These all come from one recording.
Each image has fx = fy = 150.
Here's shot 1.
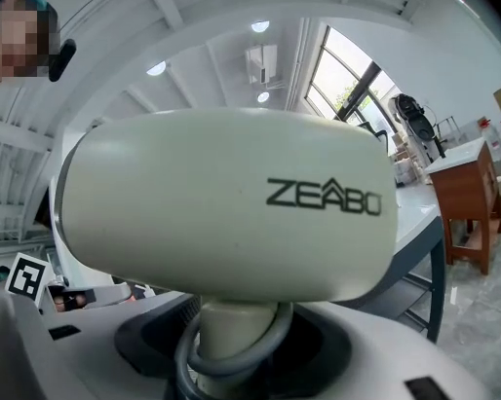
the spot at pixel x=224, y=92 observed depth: 5.5 meters
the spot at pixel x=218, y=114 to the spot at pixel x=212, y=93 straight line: 7.0 meters
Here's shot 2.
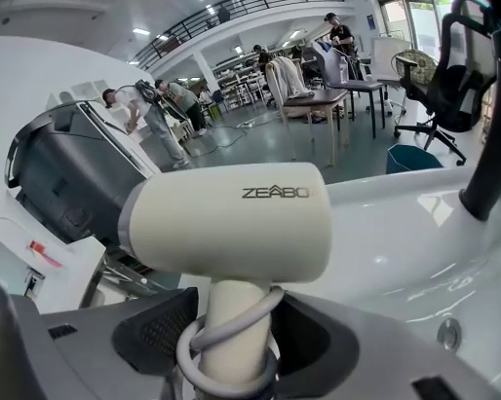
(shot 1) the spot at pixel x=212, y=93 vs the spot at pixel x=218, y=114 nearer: the spot at pixel x=218, y=114
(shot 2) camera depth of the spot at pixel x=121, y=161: 0.6 meters
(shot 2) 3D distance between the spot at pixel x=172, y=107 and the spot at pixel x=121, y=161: 1.3 meters
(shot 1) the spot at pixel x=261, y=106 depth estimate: 7.1 meters
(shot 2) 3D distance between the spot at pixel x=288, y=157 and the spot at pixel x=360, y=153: 0.6 meters
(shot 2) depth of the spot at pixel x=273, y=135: 1.7 meters
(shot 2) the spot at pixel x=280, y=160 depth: 1.2 meters
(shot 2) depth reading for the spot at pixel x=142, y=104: 1.3 meters
